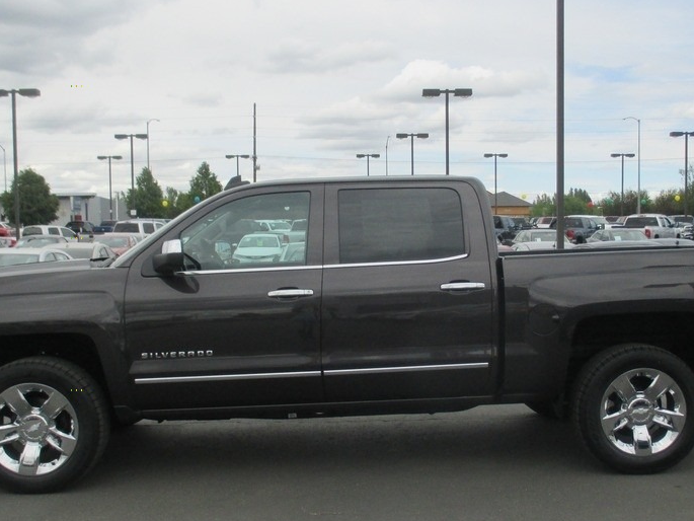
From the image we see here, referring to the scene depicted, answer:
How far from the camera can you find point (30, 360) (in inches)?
228

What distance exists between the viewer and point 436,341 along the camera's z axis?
5.79 metres

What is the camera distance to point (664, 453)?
19.5 ft

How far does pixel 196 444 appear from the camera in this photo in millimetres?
7104

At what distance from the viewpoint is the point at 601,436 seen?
19.4 feet

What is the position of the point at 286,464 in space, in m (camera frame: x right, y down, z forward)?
(-0.43, 1.44, 6.44)

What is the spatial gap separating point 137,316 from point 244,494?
130 centimetres

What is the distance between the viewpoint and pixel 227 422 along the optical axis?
7.88 meters

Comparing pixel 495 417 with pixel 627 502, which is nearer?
pixel 627 502

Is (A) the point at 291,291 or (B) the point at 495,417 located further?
(B) the point at 495,417

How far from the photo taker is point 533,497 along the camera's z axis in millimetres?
5585

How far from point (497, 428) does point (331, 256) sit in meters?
2.51

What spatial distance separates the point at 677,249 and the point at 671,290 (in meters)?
0.30

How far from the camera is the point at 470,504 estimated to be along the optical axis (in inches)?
215

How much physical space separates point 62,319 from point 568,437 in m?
3.90

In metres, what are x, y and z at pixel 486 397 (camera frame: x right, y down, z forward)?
(0.91, 0.90, 5.91)

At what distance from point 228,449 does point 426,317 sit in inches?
82.7

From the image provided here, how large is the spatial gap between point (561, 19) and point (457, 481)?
14742 millimetres

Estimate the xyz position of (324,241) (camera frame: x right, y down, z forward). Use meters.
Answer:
(-0.14, -0.12, 5.90)

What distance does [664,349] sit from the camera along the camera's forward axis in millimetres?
6303

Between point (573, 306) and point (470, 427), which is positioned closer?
point (573, 306)
